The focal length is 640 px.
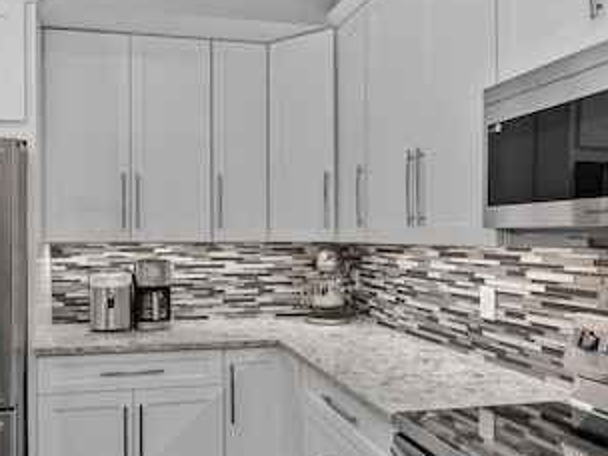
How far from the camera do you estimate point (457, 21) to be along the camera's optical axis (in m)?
2.07

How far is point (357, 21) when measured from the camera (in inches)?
112

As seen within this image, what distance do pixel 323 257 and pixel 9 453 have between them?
5.73ft

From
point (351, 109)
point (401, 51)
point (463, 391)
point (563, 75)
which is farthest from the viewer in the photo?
point (351, 109)

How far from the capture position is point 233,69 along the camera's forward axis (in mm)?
3207

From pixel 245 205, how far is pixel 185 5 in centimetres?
99

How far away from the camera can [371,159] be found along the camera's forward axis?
268 centimetres

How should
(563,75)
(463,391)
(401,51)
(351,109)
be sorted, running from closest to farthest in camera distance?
1. (563,75)
2. (463,391)
3. (401,51)
4. (351,109)

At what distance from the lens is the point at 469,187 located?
1.99m

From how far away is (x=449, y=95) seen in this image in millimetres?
2107

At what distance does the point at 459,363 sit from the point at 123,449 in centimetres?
144

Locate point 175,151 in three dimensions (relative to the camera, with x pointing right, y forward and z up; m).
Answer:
(-0.64, 3.08, 0.38)

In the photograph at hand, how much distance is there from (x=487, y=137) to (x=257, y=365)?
59.0 inches

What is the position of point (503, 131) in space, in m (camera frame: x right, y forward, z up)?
(0.52, 1.77, 0.26)

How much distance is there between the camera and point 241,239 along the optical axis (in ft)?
10.4

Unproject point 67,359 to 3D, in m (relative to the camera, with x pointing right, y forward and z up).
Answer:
(-1.00, 2.56, -0.55)

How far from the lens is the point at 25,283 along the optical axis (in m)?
2.44

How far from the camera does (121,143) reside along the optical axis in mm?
2987

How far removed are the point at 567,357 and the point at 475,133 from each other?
2.22 ft

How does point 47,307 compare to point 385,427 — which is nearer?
point 385,427

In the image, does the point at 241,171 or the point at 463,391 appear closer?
the point at 463,391

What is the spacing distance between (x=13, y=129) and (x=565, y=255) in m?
2.14

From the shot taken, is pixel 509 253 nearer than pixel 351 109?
Yes
